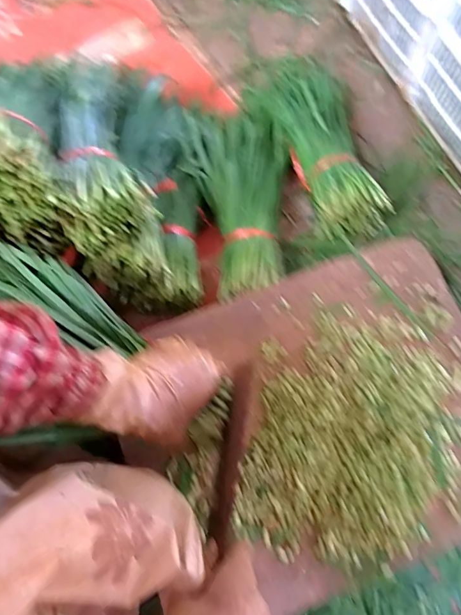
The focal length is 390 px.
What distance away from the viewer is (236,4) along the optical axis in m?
0.833

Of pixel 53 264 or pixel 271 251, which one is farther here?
pixel 271 251

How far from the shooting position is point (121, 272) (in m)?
0.527

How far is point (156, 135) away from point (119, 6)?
459 mm

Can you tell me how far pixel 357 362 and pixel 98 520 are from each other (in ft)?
1.036

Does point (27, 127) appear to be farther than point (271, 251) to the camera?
No

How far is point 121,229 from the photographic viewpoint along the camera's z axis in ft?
1.561

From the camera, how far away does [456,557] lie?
532 millimetres

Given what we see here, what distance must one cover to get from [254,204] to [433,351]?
328 millimetres

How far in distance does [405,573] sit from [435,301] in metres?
0.371

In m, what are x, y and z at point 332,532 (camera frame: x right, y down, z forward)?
(0.107, 0.236, 0.410)

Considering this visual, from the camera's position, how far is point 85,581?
8.89 inches

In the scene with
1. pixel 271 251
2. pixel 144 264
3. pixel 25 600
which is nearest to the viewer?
pixel 25 600

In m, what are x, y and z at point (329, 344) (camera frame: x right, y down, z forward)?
(0.117, 0.044, 0.463)

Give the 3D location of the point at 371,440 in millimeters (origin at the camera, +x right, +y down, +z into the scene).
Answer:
(151, 142, 420)

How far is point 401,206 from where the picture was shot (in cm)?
68.2

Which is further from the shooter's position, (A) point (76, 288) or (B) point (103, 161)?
(B) point (103, 161)

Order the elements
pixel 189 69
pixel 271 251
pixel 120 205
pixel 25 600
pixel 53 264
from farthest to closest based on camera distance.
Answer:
1. pixel 189 69
2. pixel 271 251
3. pixel 120 205
4. pixel 53 264
5. pixel 25 600

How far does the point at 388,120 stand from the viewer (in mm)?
753

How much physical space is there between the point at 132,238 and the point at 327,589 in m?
0.447

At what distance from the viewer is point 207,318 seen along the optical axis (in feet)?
1.534

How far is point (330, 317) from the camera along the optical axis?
471 mm

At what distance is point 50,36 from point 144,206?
64.7 cm
